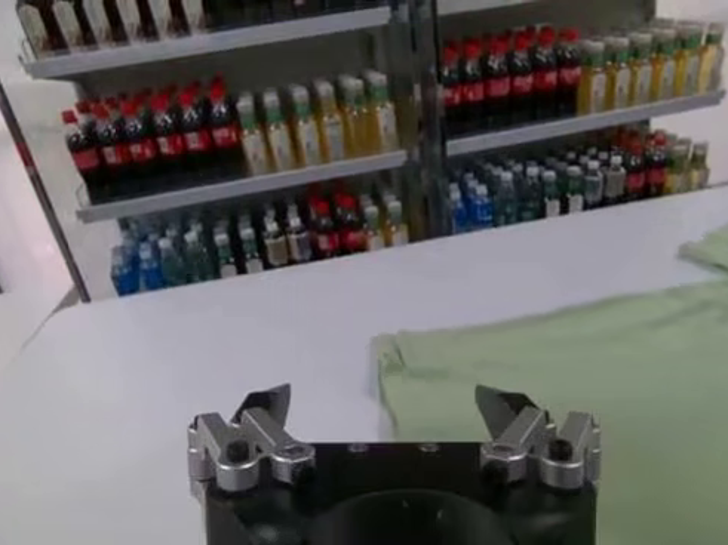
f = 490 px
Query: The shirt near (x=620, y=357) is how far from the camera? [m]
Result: 0.39
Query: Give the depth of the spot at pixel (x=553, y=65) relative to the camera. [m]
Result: 1.34
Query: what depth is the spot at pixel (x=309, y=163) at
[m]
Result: 1.31
